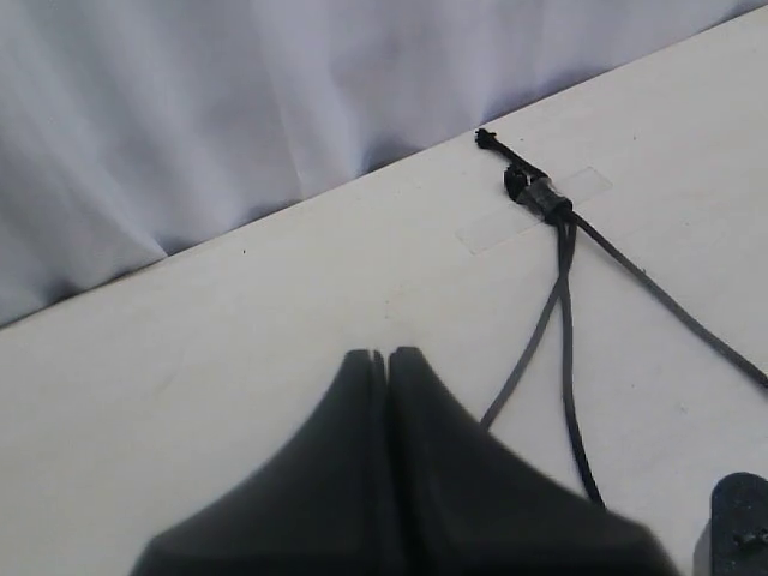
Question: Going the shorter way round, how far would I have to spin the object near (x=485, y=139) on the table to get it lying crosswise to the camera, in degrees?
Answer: 59°

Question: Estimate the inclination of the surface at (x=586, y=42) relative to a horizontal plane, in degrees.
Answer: 88°

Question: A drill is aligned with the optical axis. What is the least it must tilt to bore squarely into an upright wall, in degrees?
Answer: 54°

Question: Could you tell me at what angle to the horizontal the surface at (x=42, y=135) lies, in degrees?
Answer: 88°

